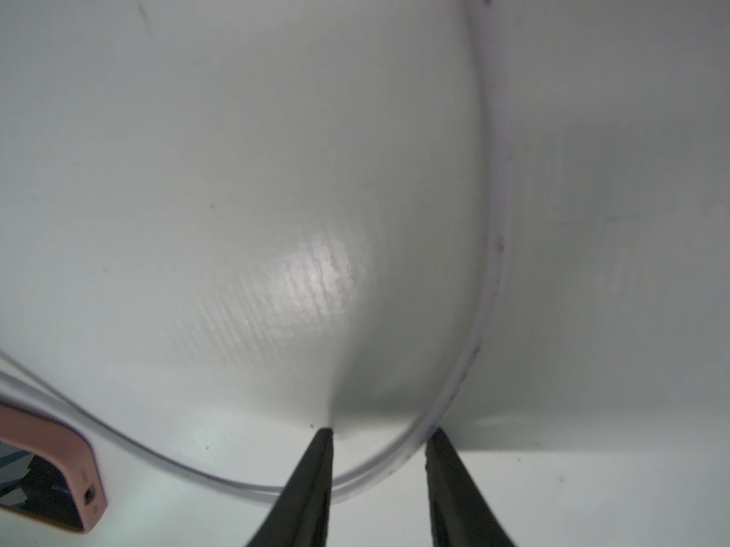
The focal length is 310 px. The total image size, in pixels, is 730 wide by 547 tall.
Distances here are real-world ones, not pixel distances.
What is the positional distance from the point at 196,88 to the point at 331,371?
70 mm

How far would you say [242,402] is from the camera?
0.340 ft

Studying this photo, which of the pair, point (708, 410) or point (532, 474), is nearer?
point (708, 410)

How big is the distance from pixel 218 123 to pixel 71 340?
0.093 m

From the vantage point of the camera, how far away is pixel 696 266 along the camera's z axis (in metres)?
0.057

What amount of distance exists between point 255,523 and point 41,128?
153mm

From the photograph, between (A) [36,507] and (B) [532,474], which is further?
(A) [36,507]

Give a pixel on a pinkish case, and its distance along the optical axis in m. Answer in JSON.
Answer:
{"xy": [42, 436], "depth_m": 0.129}

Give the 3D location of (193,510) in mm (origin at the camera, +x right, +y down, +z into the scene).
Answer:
(-78, 101, 145)

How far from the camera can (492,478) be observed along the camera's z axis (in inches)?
3.80

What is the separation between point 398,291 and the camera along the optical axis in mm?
73

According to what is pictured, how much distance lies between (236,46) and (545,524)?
0.152 metres

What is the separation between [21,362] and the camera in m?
0.117

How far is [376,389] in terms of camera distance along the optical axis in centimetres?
8.9

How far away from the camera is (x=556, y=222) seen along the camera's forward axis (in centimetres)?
5.9

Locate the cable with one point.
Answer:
(498, 238)

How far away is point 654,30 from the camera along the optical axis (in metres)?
0.044

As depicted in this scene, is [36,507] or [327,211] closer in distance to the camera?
[327,211]

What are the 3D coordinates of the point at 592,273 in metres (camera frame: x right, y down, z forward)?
(0.048, 0.000, 0.062)
